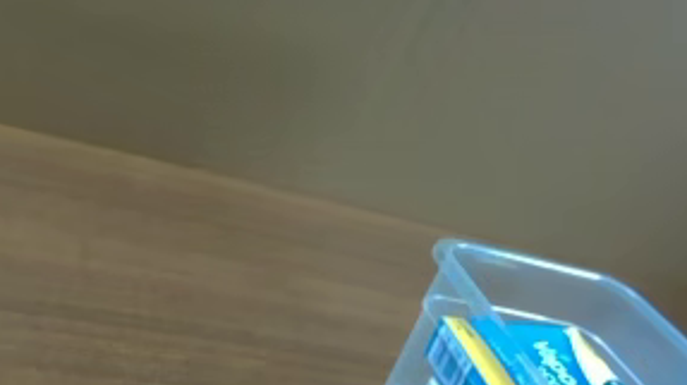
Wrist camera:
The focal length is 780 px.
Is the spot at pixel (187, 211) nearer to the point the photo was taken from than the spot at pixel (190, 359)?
no
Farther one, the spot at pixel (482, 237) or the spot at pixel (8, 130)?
My answer is the spot at pixel (482, 237).
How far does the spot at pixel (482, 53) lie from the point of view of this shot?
About 25.9in.
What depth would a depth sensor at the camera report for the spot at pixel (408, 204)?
The camera is 27.9in from the spot at pixel (408, 204).
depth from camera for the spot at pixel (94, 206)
Roughly 20.1in from the viewpoint.
